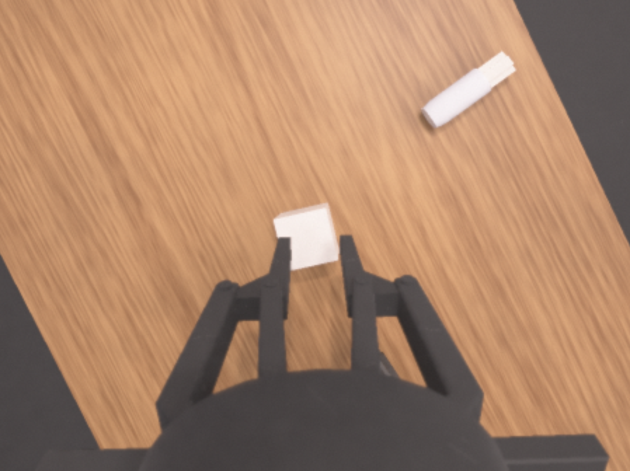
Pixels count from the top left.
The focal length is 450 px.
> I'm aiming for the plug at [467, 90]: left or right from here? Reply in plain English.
The lateral correction needed for the plug at [467, 90] is to the right.
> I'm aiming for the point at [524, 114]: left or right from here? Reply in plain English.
The lateral correction needed for the point at [524, 114] is to the right.
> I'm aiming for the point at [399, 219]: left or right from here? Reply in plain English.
The lateral correction needed for the point at [399, 219] is to the right.
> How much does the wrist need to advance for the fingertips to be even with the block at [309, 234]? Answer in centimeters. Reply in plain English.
Ignoring sideways offset, the block at [309, 234] is ahead of the fingertips along the gripper's pointing direction by 3.2 centimeters.
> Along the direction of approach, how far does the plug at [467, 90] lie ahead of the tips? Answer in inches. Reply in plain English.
The forward offset of the plug at [467, 90] from the gripper's fingertips along the gripper's pointing direction is 2.4 inches.
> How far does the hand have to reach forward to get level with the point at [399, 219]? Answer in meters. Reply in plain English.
Counting only the direction the gripper points, the point at [399, 219] is ahead of the jaw tips by 0.055 meters.
